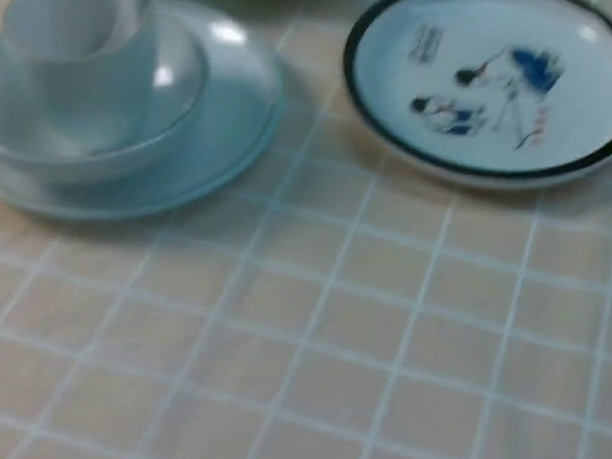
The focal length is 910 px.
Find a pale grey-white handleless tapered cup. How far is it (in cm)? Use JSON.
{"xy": [89, 83], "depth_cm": 45.1}
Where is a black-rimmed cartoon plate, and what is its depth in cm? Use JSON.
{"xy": [495, 75], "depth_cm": 57.8}
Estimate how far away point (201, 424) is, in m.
0.413
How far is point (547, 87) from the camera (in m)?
0.574
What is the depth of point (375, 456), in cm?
41.1
